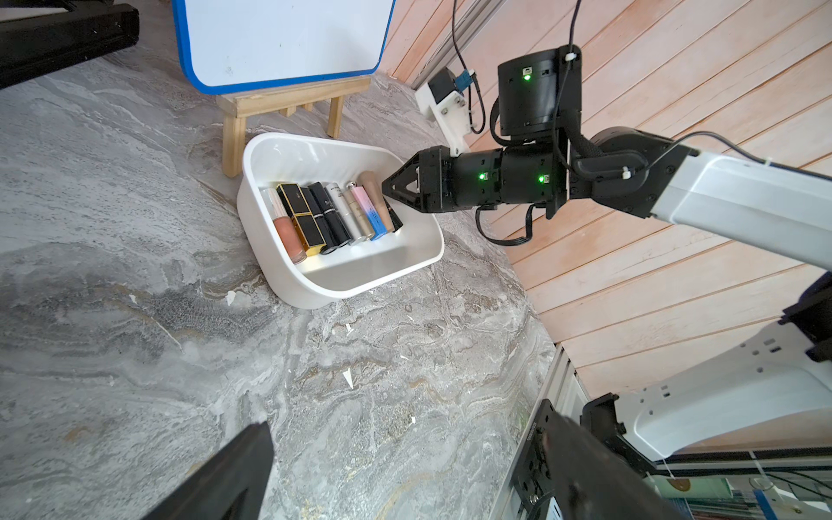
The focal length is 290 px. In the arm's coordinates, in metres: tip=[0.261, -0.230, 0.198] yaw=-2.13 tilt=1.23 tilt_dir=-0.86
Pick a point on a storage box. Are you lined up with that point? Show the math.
Storage box: pixel (281, 157)
Where the gripper would land if it went straight down: (240, 469)
Offset right in the image ≈ -0.055 m (measured parallel to the ground, though from here the point appears right of the landing spot)
Offset up in the image ≈ 0.232 m
Image right, in the arm's axes = (cos(yaw), sin(yaw)) = (cos(-2.13), sin(-2.13)) = (-0.531, -0.848)
Image up, in the arm's axes = (-sin(yaw), cos(yaw)) = (0.848, -0.531)
Move = offset right × image right + offset up × image up = -0.055 × (-0.531, -0.848) + 0.232 × (0.848, -0.531) = (0.226, -0.077) m
Target = tip + move = (0.261, -0.230) + (0.226, -0.077) = (0.487, -0.307) m
Length of the move = √(0.226² + (-0.077)²) = 0.239 m
Lined up (within 0.02 m)? 0.239 ≥ 0.02, so no
